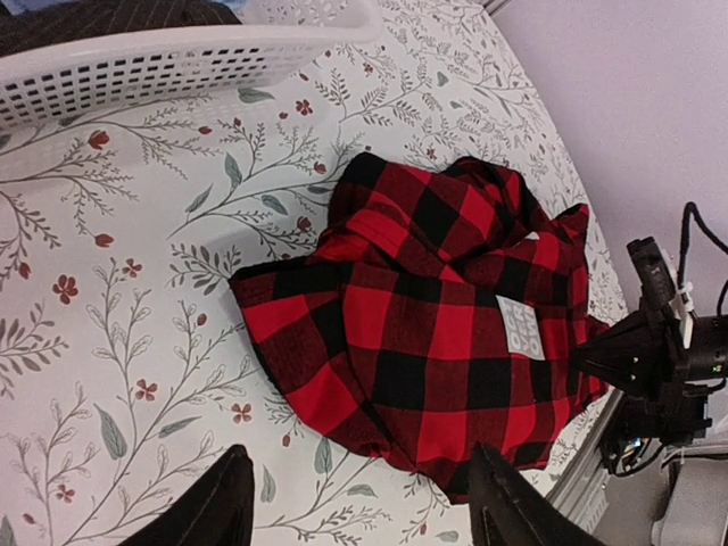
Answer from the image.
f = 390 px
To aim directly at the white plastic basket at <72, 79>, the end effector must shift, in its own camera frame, up.
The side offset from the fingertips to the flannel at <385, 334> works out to 15 mm to the right.
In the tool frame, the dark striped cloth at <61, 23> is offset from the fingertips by 180 mm to the left, 154 mm up and 138 mm forward.
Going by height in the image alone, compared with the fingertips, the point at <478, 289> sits higher.
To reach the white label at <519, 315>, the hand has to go right.
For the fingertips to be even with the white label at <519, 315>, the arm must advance 204 mm.
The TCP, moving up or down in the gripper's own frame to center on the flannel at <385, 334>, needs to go 61 mm down.
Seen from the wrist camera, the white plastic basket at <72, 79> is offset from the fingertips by 157 mm to the left.
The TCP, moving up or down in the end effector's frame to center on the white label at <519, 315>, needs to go 85 mm down.
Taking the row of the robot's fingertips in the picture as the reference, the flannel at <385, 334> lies above it.
